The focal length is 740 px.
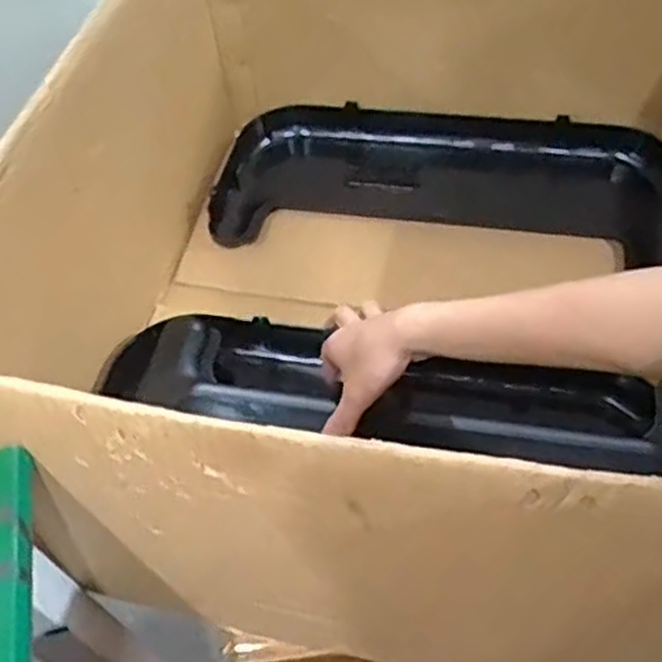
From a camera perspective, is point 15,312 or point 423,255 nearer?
point 15,312

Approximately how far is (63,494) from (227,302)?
355 millimetres

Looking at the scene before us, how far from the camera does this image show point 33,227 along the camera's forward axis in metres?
0.557

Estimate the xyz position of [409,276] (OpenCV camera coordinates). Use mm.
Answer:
(86, -60, 811)

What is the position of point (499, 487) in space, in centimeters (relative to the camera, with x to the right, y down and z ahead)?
(7.7, 7.2, 34.3)

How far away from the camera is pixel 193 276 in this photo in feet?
2.571

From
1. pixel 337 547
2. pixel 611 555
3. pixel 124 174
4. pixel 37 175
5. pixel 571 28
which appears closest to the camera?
pixel 611 555

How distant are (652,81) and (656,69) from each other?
0.046 feet

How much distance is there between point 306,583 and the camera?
45.1 centimetres

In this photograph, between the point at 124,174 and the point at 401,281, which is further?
the point at 401,281

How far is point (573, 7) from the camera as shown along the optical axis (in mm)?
757

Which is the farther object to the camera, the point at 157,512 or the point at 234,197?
the point at 234,197

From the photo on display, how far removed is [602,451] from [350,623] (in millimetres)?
234

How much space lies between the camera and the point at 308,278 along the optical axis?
2.639 ft

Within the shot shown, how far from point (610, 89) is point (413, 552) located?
62.3 centimetres

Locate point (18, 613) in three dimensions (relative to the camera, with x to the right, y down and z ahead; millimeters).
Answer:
(-149, 134, 360)

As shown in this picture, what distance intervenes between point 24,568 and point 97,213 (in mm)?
341

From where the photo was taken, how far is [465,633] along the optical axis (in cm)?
44.4

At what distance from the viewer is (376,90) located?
87.1cm

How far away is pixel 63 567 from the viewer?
53.4cm

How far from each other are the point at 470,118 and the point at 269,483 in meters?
0.621

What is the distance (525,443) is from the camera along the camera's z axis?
0.584 meters

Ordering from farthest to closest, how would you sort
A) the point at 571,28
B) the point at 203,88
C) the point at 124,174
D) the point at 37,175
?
1. the point at 203,88
2. the point at 571,28
3. the point at 124,174
4. the point at 37,175
